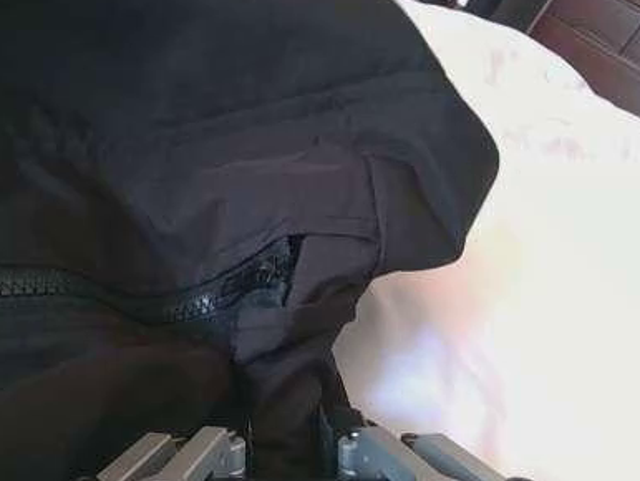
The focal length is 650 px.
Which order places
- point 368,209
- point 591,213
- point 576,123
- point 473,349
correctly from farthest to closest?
point 576,123, point 591,213, point 473,349, point 368,209

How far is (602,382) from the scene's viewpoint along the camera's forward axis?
34.0 cm

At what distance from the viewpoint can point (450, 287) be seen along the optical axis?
0.354 m

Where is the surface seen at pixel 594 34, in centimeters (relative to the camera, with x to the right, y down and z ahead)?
(111.1, -84.1, 282.1)

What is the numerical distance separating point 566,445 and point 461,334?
6.7 centimetres

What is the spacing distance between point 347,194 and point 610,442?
0.177 metres

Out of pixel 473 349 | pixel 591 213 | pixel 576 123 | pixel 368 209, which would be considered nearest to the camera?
pixel 368 209

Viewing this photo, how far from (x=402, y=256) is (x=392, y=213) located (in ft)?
0.053

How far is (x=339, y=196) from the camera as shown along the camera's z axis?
0.221m

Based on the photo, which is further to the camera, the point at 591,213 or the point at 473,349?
the point at 591,213

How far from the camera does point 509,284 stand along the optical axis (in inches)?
15.25

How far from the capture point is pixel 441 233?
0.792 ft

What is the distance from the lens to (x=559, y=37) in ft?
9.539

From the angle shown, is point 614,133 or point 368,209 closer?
point 368,209

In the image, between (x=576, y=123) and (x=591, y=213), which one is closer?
(x=591, y=213)

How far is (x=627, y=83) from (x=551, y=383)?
2.769 meters

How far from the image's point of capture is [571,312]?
15.28 inches

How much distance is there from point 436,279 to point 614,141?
76.3 centimetres

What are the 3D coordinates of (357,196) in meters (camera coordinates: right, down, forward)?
(0.012, -0.015, 0.223)

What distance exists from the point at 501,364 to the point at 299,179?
153mm

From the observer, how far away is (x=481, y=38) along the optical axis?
3.938 ft

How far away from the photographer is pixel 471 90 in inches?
30.22

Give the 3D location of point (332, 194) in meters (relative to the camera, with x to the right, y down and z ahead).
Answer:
(0.004, -0.015, 0.221)
